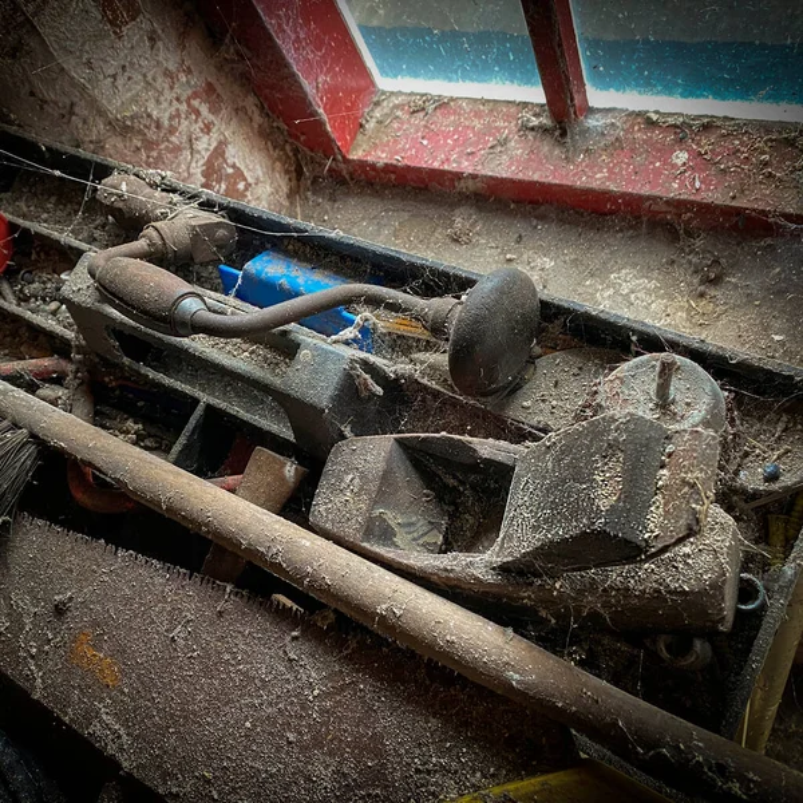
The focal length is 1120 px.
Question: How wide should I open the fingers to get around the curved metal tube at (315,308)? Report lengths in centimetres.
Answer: 1.1

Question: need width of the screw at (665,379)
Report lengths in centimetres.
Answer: 0.7

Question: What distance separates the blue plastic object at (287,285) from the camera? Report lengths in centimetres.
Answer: 75.7

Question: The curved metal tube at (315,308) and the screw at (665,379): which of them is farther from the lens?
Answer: curved metal tube

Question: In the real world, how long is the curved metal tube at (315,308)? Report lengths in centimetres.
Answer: 15.9

